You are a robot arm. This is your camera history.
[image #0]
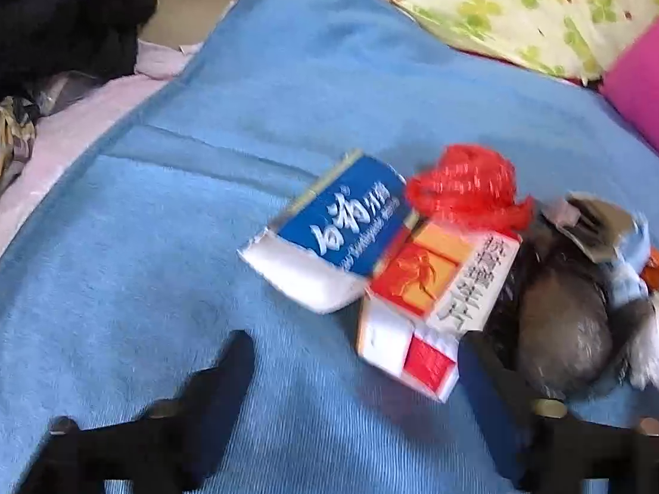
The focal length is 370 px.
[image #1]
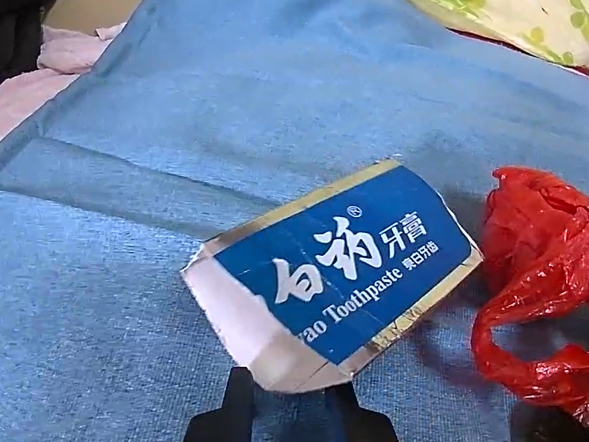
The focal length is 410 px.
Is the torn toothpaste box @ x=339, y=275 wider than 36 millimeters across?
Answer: Yes
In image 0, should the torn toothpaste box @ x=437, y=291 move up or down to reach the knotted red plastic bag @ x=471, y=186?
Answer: up
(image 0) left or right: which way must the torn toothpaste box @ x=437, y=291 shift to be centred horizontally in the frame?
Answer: left
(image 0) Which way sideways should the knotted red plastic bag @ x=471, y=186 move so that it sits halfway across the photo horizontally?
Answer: left
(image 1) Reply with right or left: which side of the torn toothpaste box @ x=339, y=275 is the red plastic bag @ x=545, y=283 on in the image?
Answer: right
